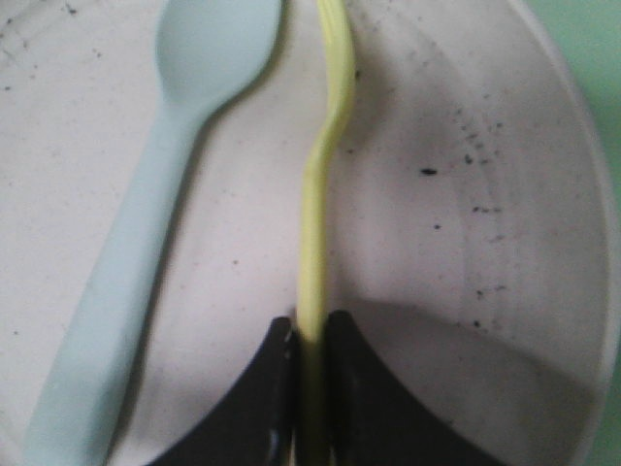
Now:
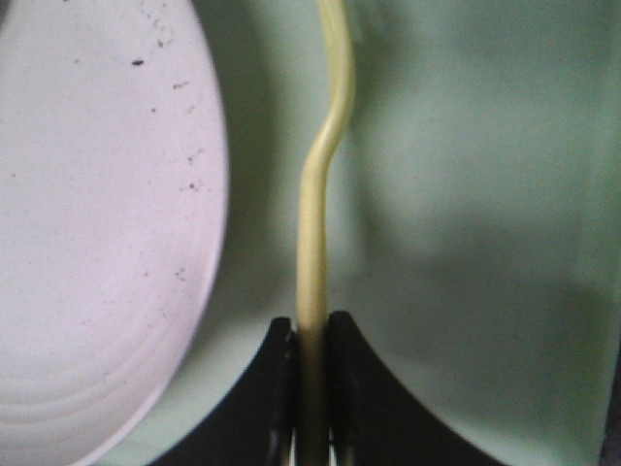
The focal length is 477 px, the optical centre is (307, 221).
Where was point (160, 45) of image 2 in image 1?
[469, 161]
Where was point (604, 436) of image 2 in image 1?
out of view
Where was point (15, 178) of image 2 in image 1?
[229, 264]
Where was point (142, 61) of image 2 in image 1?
[434, 171]
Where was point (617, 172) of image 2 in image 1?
out of view
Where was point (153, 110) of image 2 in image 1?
[437, 226]
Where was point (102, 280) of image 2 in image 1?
hidden
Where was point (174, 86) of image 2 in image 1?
[475, 208]
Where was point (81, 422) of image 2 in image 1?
out of view
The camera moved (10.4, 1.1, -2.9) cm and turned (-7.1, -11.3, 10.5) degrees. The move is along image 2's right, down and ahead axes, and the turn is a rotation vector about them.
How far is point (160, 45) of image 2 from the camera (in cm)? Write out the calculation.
Same point in image 1: (469, 161)
Lens distortion: small
Without the rotation = (469, 161) rotated by (7.1, 11.3, -10.5) degrees = (568, 50)
Disparity in x = 568 - 160 = 408 px
Pixels from centre = 568 - 307 = 261 px
Depth = (focal length · move right - pixels from centre · move ahead) / disparity = (477 · 10.4 - 261 · (-2.9)) / 408 = (4960.8 - (-756.9)) / 408 = 5717.7 / 408 = 14.0 cm
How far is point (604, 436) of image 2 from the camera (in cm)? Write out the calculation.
Same point in image 1: out of view, so can't triangulate
Estimated depth ≈ 12.1 cm
